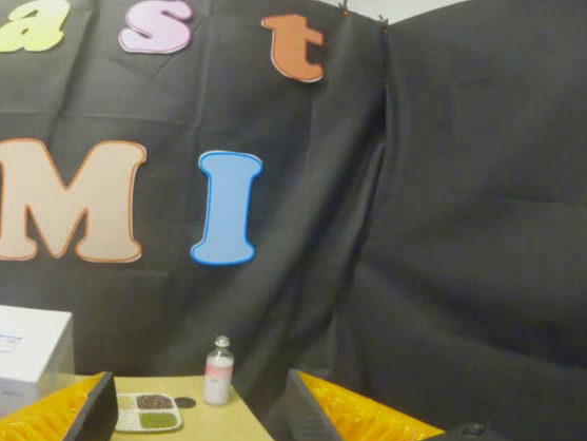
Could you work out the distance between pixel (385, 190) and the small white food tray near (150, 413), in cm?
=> Approx. 83.3 cm.
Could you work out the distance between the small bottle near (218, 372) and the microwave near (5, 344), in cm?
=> Approx. 45.4 cm.
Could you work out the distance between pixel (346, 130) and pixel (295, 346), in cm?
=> Approx. 69.8 cm.
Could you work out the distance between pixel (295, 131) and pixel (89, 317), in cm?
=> Approx. 73.3 cm.
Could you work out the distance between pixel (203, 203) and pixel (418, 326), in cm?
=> Approx. 62.0 cm.
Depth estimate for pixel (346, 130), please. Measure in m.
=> Approx. 0.872 m.
